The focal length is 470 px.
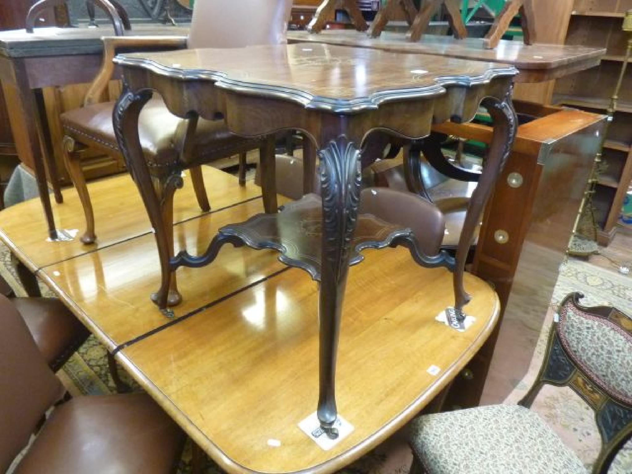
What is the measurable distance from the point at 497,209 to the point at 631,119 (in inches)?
78.5

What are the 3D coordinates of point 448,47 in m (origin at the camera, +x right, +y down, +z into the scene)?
(0.38, -0.54, 1.34)

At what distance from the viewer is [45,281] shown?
1280 mm

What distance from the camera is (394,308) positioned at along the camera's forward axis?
1.20 metres

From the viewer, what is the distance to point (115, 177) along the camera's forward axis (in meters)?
2.37

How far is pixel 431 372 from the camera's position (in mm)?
986

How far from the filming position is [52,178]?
167 centimetres

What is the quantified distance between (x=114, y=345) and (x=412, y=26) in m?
1.28

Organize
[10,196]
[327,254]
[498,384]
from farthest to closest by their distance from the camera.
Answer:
[10,196]
[498,384]
[327,254]

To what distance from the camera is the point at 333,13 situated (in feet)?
6.52

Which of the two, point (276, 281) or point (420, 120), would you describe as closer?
point (420, 120)

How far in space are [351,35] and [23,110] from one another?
1087 millimetres

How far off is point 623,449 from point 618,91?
203cm

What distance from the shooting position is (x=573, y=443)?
1401 mm

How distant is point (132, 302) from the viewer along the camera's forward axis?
117 centimetres

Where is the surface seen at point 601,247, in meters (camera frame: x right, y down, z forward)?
(1.62, 0.06, 2.67)

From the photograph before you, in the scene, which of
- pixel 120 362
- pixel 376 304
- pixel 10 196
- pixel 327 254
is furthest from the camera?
pixel 10 196

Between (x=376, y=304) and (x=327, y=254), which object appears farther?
(x=376, y=304)

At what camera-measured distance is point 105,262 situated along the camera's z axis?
1.36m

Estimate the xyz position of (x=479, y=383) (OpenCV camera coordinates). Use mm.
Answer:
(471, 423, 1354)

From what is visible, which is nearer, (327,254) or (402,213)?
(327,254)

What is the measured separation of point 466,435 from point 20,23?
263 cm

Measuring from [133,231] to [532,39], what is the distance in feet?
4.64
